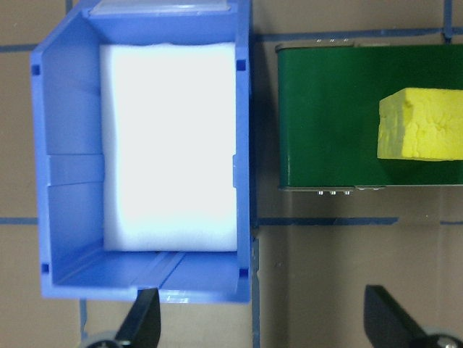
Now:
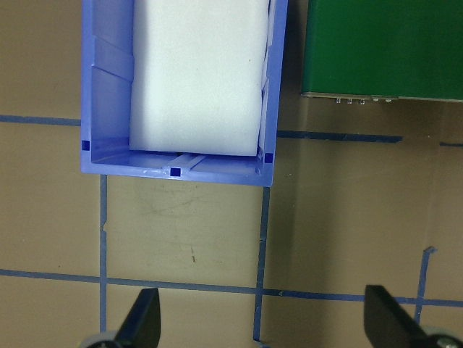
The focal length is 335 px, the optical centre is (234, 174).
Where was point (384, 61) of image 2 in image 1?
[365, 150]
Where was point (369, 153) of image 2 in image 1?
[363, 237]
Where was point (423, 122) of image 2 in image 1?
[419, 201]
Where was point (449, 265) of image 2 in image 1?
out of view
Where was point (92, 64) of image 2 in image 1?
[48, 184]
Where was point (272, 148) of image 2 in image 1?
[246, 263]
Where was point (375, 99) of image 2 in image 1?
[361, 189]
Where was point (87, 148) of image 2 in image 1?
[47, 272]
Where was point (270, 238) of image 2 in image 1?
[264, 334]
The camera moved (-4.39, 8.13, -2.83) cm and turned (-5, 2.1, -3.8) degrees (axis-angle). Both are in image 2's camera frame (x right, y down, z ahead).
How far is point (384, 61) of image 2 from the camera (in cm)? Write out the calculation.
Match in image 1: (365, 150)
Lens distortion: small
Without the rotation = (365, 150) rotated by (5, -2.1, 3.8) degrees = (354, 129)
Shift in y = 129 - 61 = 68 px
Pixels from centre = 129 - 174 = -45 px
Depth = (focal length * move down - pixels from centre * move ahead) / shift = (335 * 8.13 - (-45) * (-2.83)) / 68 = (2723.55 - 127.35) / 68 = 2596.2 / 68 = 38.2 cm
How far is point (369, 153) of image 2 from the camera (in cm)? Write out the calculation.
Match in image 1: (363, 237)
Lens distortion: small
Without the rotation = (363, 237) rotated by (5, -2.1, 3.8) degrees = (344, 214)
Shift in y = 214 - 153 = 61 px
Pixels from centre = 214 - 174 = 40 px
Depth = (focal length * move down - pixels from centre * move ahead) / shift = (335 * 8.13 - 40 * (-2.83)) / 61 = (2723.55 - (-113.2)) / 61 = 2836.75 / 61 = 46.5 cm
